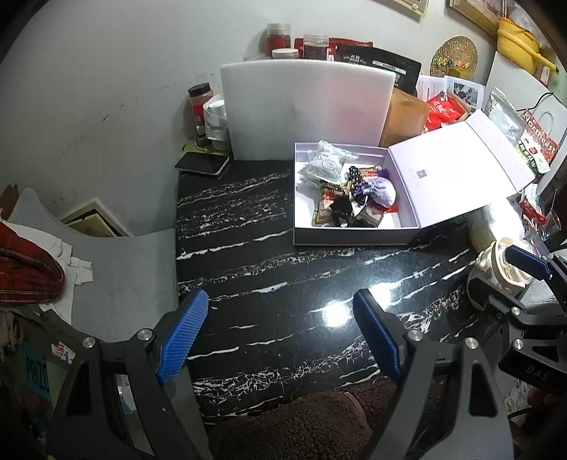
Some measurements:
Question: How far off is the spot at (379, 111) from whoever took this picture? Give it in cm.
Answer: 37.0

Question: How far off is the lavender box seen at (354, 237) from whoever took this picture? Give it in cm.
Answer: 35.7

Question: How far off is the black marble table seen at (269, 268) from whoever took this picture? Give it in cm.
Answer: 36.9

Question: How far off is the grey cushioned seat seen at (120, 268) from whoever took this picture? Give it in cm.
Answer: 65.5

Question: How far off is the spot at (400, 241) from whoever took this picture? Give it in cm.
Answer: 36.8

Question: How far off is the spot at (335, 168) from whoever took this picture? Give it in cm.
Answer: 37.1

